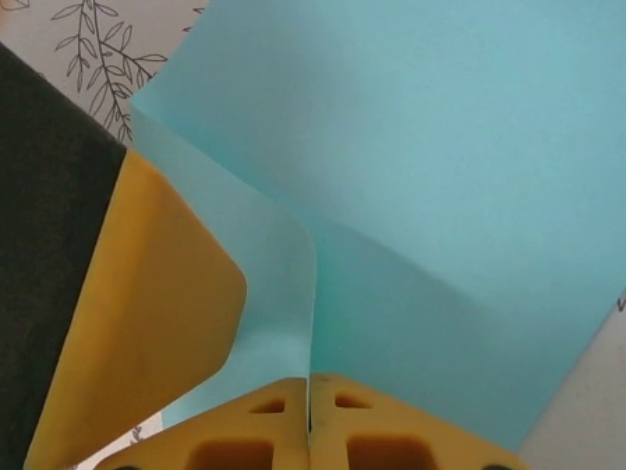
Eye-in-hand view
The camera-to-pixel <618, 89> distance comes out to 3.6 inches.
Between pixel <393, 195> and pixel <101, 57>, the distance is 3.0 inches.
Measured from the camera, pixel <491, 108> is 3.8 inches away.
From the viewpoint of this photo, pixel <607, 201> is 3.5 inches away.
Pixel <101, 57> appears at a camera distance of 4.9 inches.
